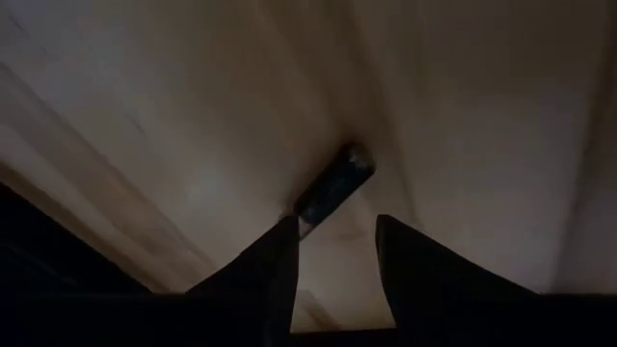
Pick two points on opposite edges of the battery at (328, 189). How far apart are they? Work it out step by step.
True span ≈ 1.3 cm
Edges: (316, 177), (342, 203)
Apparent span = √((342 − 316)² + (203 − 177)²) = 37 px
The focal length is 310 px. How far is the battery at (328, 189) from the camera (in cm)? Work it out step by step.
Depth = focal length × true span ÷ apparent span = 310 × 1.3 ÷ 37 = 10.9 cm
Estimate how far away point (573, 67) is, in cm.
7.9
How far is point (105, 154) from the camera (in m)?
0.122
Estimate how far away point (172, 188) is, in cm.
12.9
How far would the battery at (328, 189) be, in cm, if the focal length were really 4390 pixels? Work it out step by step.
Depth = focal length × true span ÷ apparent span = 4390 × 1.3 ÷ 37 = 154.2 cm
